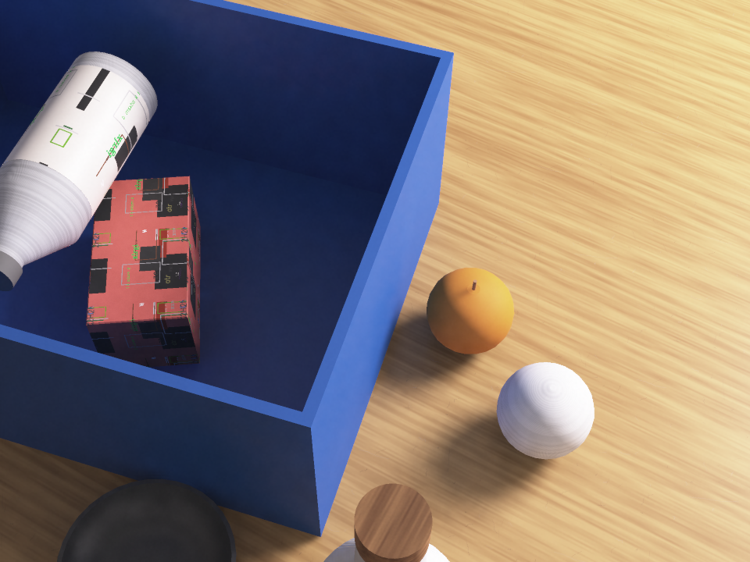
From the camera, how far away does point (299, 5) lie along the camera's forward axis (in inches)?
39.16

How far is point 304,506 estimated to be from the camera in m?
0.67

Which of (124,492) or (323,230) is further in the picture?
(323,230)

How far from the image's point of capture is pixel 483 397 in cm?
76.5

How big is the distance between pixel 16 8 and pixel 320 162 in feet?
0.87

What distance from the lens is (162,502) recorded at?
70.4cm

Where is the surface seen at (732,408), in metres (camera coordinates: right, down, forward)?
(0.261, 0.093, 0.762)

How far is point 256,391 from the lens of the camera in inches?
30.01

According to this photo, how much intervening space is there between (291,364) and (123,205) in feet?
0.56

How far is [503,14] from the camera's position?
0.99m

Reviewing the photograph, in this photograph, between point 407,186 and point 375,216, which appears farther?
point 375,216

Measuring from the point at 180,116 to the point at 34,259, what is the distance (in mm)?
207

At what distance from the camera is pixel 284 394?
76.1 centimetres

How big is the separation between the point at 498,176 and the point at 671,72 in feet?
0.68

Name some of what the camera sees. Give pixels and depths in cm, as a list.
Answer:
- ball (545, 410): 69.0 cm

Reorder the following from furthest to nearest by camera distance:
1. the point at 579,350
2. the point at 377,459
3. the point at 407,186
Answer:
the point at 579,350 → the point at 377,459 → the point at 407,186

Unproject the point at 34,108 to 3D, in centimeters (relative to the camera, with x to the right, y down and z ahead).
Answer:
(-29.9, -15.2, 91.4)

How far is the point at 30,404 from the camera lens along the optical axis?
0.67 metres
